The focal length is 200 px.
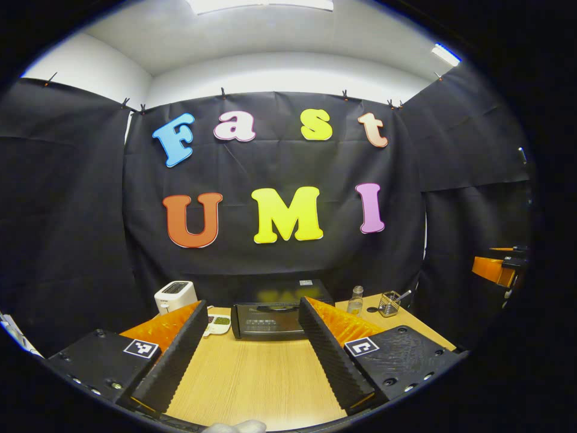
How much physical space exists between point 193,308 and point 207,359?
0.505 metres

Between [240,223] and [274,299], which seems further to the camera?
[240,223]

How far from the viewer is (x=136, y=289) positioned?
663 mm

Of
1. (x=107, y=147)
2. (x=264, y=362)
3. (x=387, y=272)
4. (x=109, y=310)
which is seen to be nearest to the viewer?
(x=264, y=362)

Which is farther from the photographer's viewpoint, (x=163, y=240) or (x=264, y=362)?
(x=163, y=240)

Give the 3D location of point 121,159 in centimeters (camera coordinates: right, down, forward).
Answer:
(-80.8, -34.2, 64.4)

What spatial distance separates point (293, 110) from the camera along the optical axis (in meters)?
0.920

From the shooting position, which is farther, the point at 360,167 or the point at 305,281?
the point at 360,167

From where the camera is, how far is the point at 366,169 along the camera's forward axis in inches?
36.81

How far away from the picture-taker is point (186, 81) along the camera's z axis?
0.860 meters

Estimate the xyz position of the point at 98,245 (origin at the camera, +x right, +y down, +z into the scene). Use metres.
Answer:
(-0.790, 0.139, 0.499)

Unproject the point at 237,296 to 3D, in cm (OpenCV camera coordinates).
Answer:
(-15.3, 28.5, 53.9)

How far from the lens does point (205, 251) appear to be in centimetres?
79.5

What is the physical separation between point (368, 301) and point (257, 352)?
555mm

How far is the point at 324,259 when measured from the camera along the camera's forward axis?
0.878 metres

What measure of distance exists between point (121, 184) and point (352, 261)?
1.223 metres

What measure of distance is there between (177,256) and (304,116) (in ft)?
3.465

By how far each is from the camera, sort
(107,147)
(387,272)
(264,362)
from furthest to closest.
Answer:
(387,272)
(107,147)
(264,362)

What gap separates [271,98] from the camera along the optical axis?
910 mm

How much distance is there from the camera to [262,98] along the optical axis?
0.902m

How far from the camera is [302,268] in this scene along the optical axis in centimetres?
85.9

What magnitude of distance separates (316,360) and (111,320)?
2.910ft

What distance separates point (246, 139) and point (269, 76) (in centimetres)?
61.6
